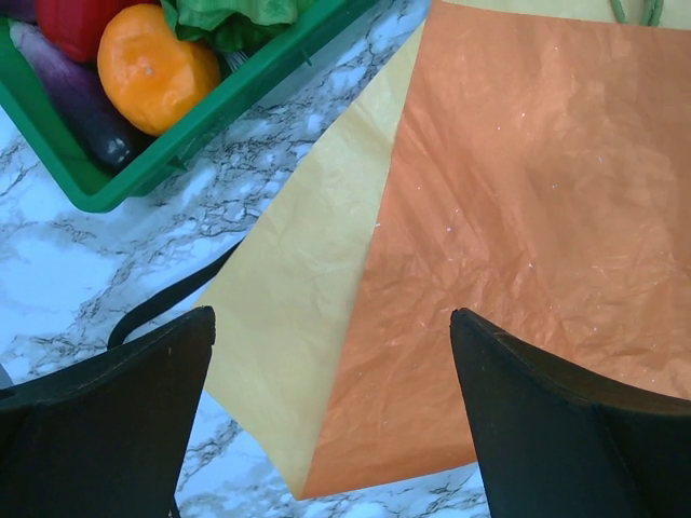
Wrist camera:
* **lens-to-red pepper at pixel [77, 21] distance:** 27.9 centimetres
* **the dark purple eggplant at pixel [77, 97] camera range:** 30.0 centimetres
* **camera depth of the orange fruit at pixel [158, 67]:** 27.5 centimetres
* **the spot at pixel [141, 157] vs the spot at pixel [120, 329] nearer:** the spot at pixel [141, 157]
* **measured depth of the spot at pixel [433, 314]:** 29.8 centimetres
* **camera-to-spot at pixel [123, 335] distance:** 34.2 centimetres
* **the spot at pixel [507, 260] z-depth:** 30.6 centimetres
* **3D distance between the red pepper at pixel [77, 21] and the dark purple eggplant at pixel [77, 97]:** 5.0 centimetres
